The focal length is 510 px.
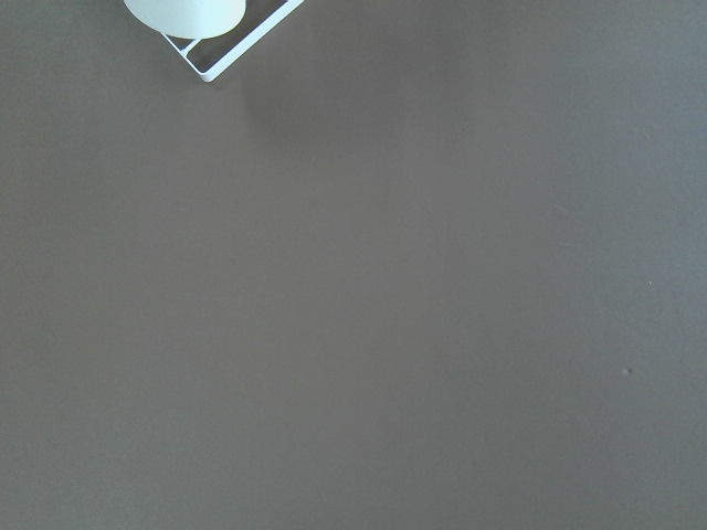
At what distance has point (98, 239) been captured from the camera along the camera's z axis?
0.32 m

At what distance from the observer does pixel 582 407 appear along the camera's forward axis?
32.3 cm

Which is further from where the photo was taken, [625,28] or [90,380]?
[625,28]

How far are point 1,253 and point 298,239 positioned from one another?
0.605ft

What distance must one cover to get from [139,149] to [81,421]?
0.17 metres

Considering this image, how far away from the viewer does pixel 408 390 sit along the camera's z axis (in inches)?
12.64

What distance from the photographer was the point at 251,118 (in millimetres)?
327

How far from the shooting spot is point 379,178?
328mm

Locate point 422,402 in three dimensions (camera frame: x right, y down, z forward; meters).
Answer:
(0.043, 0.084, 0.321)

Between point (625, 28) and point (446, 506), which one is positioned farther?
point (625, 28)

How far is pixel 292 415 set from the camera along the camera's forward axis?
319mm

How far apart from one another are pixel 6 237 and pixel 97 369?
0.10 metres

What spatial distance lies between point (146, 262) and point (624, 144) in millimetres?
316

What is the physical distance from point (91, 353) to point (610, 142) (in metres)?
0.36

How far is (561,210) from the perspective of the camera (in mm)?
330

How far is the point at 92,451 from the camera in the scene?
1.031 feet

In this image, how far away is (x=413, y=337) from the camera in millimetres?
323

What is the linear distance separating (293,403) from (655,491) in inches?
9.18

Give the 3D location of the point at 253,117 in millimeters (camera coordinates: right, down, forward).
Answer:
(-64, -96, 328)

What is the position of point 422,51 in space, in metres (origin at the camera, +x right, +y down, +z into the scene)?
(0.044, -0.140, 0.332)
